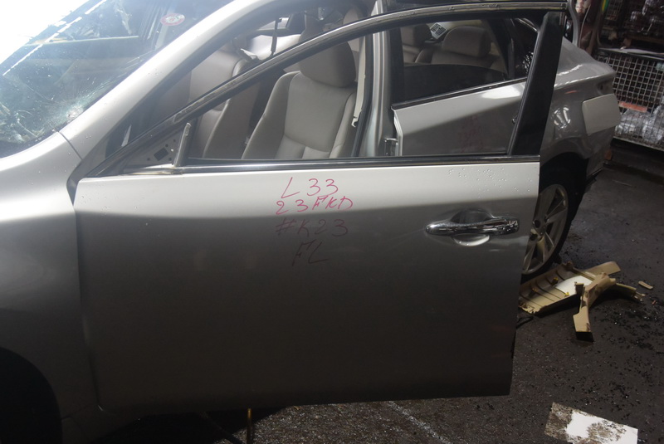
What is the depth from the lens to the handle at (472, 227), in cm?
162.6
